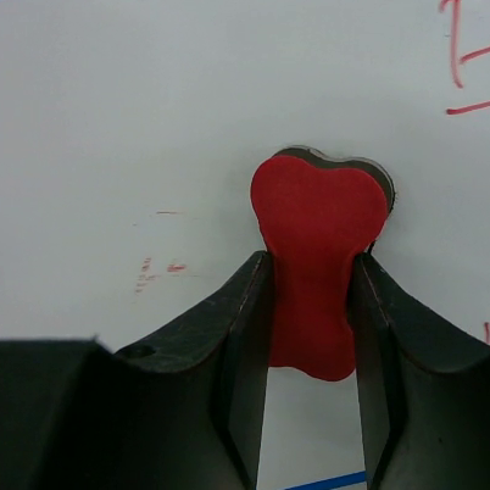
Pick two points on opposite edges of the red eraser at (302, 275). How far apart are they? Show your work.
Real size ≈ 6.5 cm
Endpoints: (282, 366), (330, 158)
Size in the image = √((330 - 282)² + (366 - 158)²) = 213 px
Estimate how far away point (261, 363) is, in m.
0.118
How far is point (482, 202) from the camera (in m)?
0.165
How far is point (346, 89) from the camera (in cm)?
14.3
